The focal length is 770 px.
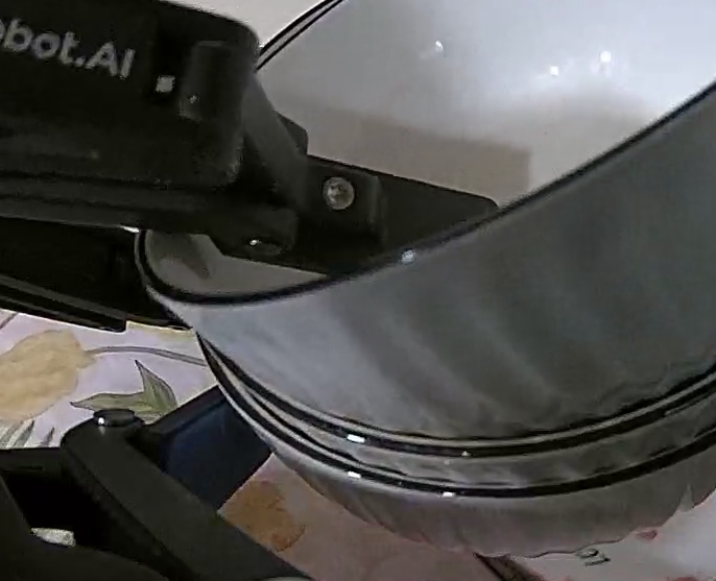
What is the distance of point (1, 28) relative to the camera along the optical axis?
0.083 metres

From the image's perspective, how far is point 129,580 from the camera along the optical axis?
64mm

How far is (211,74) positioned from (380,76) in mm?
72

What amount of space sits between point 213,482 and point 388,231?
0.047 meters

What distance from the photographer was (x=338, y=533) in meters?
0.293

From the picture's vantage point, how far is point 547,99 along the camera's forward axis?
15.1 centimetres

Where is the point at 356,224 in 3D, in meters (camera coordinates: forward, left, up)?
(0.115, 0.000, 0.010)

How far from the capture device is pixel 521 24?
150mm

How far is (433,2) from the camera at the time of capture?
153 millimetres

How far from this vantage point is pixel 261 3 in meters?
0.467

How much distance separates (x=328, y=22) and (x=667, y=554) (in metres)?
0.180

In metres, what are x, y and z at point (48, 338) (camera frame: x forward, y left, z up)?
(0.466, 0.198, -0.034)

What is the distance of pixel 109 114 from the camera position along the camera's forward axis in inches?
3.42

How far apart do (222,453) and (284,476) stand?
8.52 inches

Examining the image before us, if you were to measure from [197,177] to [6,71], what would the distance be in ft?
0.090

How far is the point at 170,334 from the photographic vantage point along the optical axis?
0.431m

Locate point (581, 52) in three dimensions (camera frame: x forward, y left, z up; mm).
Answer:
(147, -45, 48)
